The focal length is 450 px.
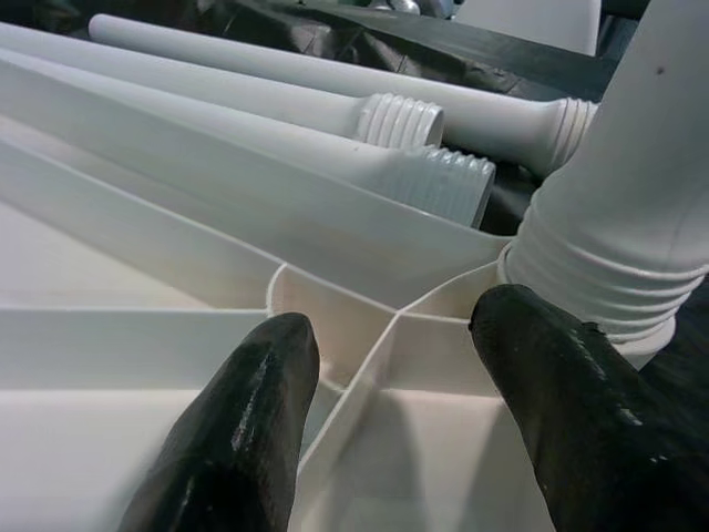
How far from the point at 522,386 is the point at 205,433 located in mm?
54

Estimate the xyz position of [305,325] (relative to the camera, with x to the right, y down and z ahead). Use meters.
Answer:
(-0.012, 0.012, 0.099)

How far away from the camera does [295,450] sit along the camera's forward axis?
3.23 inches

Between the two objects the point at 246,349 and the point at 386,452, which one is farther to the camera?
the point at 386,452

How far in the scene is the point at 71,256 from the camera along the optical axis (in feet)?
0.573

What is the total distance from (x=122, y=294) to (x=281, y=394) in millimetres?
115

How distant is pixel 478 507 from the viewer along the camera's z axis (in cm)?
11.6

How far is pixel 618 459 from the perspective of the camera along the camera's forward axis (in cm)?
5.7

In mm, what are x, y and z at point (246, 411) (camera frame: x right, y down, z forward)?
(-16, 21, 65)

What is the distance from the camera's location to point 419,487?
0.119 metres

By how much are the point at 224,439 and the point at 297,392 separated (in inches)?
0.92

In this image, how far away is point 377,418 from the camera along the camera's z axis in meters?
0.129

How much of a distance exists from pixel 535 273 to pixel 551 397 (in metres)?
0.054

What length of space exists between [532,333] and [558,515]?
0.029m

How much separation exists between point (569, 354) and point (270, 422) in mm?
47

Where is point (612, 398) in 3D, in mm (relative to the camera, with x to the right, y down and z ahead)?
(35, 18, 62)

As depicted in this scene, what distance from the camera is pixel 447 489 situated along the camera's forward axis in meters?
0.119

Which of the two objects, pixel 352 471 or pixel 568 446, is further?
pixel 352 471

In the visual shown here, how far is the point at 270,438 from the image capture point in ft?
0.224

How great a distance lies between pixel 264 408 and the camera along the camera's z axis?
6.8cm

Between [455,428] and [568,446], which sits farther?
[455,428]
